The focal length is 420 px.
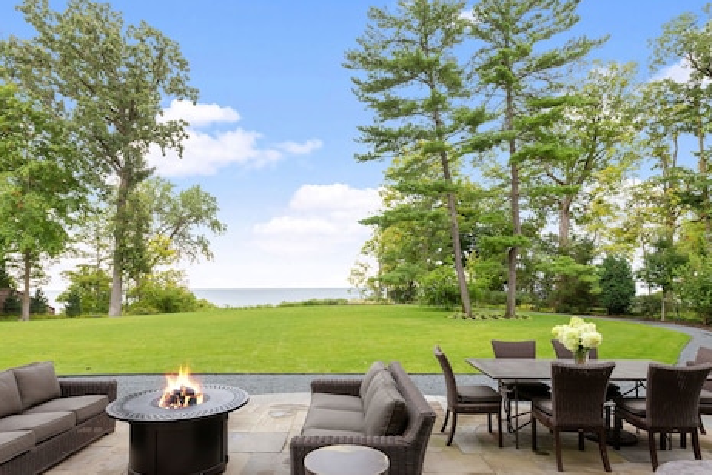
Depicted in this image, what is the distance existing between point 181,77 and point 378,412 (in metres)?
24.2

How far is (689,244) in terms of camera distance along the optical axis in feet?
61.6

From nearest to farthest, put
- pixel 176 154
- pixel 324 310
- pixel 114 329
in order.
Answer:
pixel 114 329, pixel 324 310, pixel 176 154

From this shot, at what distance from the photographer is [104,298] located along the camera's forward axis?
23.9m

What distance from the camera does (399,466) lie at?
9.00ft

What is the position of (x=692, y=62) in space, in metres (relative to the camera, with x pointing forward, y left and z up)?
(19.43, -14.05, 7.19)

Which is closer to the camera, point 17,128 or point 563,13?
point 563,13

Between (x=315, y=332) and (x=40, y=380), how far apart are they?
860cm

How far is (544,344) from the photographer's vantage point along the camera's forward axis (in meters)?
10.8

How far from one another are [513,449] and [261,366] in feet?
18.3

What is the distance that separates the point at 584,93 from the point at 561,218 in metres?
6.06

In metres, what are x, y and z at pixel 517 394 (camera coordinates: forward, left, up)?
(4.47, -1.69, -1.68)

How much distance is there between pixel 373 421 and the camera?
3112mm

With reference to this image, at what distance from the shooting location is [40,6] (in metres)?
20.3

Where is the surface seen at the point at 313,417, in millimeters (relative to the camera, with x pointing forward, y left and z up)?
(3739, 396, -1660)

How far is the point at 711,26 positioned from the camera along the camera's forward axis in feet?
61.2

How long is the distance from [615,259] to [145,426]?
20555 millimetres

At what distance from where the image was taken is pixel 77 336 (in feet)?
38.3

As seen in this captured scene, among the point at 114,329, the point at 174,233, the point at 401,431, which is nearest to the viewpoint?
the point at 401,431

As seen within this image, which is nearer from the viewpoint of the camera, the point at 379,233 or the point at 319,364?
the point at 319,364

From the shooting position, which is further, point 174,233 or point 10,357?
point 174,233

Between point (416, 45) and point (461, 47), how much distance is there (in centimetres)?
178

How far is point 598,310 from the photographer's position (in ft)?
65.1
